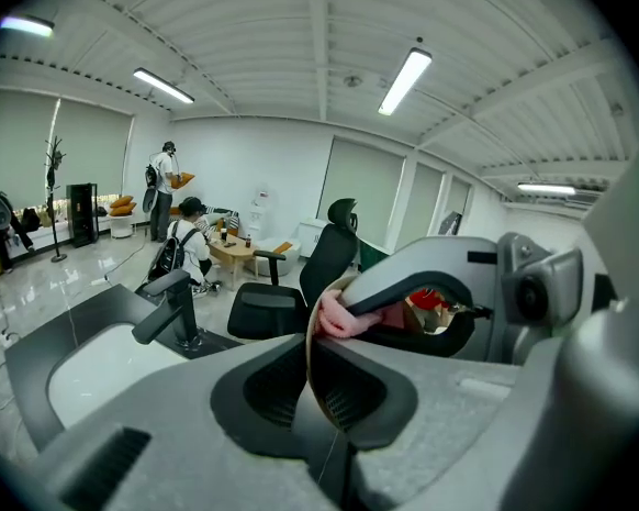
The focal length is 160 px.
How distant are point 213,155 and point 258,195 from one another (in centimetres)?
150.8

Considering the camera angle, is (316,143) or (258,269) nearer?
(258,269)

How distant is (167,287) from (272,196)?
321.9 cm

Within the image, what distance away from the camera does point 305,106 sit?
7.856 ft

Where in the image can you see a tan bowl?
(311, 356)

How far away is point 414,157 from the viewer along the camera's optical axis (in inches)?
113.77

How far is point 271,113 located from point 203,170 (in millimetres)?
1891

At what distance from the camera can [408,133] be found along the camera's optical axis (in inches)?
100.47

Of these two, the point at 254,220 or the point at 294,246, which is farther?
the point at 254,220

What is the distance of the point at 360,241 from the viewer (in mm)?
2966

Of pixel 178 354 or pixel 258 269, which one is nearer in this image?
pixel 178 354

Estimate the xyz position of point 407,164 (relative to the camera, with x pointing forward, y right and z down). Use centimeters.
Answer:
(293.8, 182.5, -184.0)

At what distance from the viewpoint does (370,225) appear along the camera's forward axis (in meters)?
3.398

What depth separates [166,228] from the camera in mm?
2309

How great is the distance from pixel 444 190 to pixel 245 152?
427.8 centimetres

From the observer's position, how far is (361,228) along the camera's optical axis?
341.1 cm

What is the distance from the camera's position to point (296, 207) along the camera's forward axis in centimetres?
320.5

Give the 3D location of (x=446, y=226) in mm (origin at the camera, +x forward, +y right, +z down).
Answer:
(3488, 3071, -669)

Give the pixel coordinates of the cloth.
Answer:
[337, 317]
